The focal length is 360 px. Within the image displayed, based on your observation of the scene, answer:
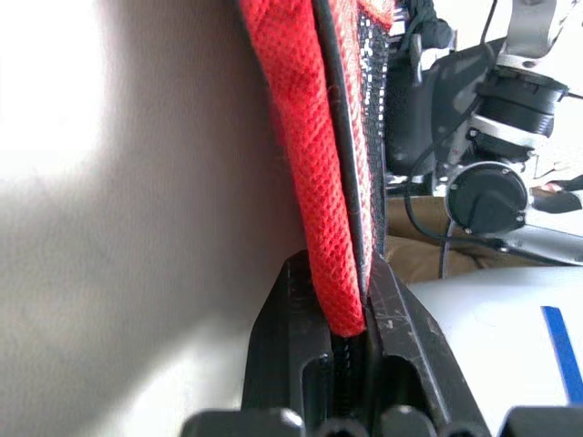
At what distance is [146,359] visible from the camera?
3.73 inches

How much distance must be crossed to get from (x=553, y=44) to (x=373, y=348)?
0.287 meters

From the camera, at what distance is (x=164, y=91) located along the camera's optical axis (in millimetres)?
90

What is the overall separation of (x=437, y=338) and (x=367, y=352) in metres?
0.013

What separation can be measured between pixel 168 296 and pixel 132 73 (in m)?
0.057

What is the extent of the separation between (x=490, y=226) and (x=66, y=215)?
29.8 cm

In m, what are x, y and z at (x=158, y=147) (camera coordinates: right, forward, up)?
(-0.033, 0.090, 0.018)

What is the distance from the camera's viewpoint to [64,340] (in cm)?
7.7

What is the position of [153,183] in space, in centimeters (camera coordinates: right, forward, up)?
(-3.5, 9.0, 0.9)

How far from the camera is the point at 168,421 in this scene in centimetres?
10.3

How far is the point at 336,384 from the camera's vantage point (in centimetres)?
6.9

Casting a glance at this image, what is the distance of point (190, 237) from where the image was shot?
10.1 cm

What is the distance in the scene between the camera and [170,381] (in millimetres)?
102

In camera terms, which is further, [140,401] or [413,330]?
[140,401]

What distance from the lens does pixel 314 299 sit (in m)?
0.067

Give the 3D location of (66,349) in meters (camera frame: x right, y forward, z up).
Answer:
(-0.049, 0.078, -0.028)

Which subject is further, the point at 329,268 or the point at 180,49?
the point at 180,49

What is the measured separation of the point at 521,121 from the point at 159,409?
300 millimetres

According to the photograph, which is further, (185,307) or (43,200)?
(185,307)

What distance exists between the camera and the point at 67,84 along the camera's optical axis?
0.072 metres
